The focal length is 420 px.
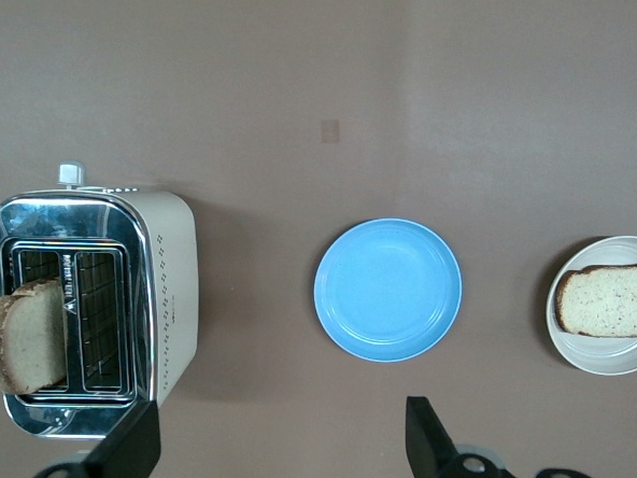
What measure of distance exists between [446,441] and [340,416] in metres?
0.527

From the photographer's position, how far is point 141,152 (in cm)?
54.7

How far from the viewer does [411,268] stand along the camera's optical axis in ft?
1.870

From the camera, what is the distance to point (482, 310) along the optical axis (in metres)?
0.589

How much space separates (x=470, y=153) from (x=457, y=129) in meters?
0.036

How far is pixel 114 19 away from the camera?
0.525m

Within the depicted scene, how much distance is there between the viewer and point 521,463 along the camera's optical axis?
621 millimetres

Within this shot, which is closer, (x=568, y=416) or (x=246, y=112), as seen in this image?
(x=246, y=112)

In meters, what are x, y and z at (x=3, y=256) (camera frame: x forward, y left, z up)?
(0.379, 0.293, -0.016)

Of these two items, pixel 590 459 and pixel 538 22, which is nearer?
pixel 538 22

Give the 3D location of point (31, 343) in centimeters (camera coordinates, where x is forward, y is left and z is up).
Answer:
(37.3, 26.3, -9.6)

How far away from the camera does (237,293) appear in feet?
1.887

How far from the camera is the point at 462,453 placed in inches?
4.44

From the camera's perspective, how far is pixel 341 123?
0.551 metres

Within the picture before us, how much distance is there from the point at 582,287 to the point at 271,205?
0.437m

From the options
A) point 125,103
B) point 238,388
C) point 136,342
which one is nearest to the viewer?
point 136,342

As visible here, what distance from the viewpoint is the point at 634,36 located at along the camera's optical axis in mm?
548

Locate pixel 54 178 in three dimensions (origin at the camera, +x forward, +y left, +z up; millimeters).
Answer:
(548, 352, 81)

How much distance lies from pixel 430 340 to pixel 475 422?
157 mm

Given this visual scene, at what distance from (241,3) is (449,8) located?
0.263 metres

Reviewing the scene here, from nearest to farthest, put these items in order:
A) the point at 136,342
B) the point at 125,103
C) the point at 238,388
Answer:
the point at 136,342 → the point at 125,103 → the point at 238,388

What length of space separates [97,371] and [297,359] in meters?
0.263

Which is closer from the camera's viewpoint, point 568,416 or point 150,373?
point 150,373
